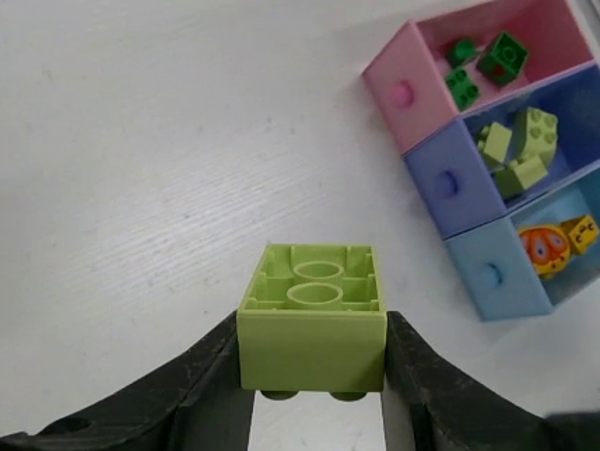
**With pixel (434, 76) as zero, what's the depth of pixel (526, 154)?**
6.7 centimetres

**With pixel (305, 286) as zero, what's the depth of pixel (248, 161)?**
25.9 centimetres

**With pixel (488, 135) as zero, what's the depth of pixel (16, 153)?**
-8.8 centimetres

